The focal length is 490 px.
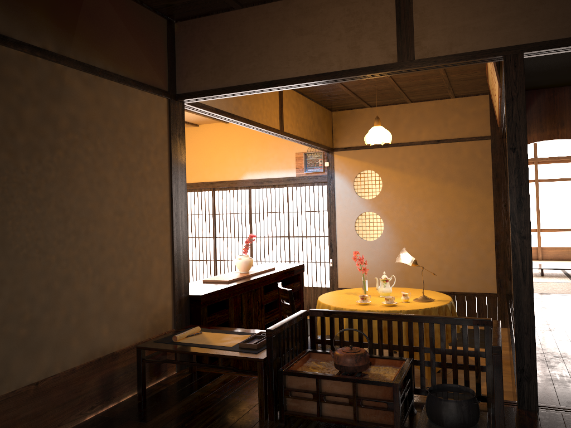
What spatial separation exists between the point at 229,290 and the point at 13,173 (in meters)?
2.09

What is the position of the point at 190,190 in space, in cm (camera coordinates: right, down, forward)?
(-158, -16, 828)

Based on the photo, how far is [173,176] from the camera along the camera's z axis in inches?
143

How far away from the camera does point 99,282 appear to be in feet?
9.68

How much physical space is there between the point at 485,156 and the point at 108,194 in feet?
16.7

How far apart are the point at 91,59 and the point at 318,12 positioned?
1.47 metres

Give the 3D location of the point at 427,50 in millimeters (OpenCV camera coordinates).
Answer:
(864, -906, 2999)

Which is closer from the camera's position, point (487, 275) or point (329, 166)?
point (487, 275)

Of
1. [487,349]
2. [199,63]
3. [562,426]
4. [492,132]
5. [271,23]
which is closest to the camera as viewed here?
[562,426]

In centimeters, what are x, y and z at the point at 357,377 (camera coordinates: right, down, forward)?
(38, 94, 263)

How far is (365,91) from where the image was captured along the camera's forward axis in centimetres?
616

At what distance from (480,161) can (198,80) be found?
4307mm

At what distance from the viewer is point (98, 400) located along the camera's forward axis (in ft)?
9.49

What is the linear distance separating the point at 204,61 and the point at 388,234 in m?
4.19

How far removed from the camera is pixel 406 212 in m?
6.86

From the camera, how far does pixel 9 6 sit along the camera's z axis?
8.08 ft

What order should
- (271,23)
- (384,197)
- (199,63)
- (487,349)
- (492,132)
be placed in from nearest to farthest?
(487,349)
(271,23)
(199,63)
(492,132)
(384,197)

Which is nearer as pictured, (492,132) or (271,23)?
(271,23)

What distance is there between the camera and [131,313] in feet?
10.5

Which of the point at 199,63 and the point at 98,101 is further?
the point at 199,63

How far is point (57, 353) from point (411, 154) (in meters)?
5.34

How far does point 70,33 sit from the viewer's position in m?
2.82

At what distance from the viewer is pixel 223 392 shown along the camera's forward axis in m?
3.17
